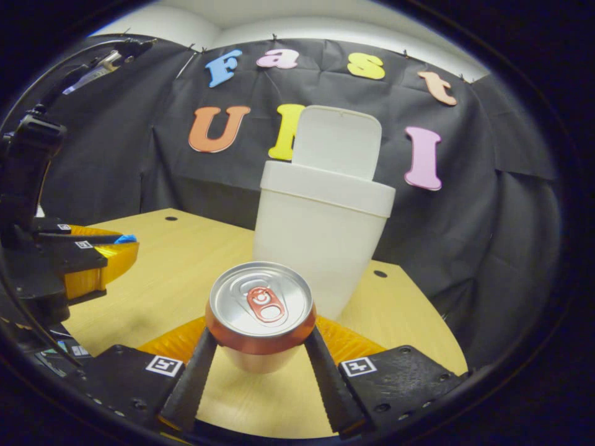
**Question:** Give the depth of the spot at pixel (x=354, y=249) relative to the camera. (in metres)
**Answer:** It's about 0.259 m away.

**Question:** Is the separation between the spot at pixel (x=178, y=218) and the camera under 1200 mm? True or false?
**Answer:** True

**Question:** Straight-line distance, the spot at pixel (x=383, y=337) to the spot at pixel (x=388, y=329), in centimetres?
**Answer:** About 3.6 cm apart.

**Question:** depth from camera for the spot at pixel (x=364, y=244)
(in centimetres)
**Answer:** The spot at pixel (x=364, y=244) sits about 25.8 cm away.

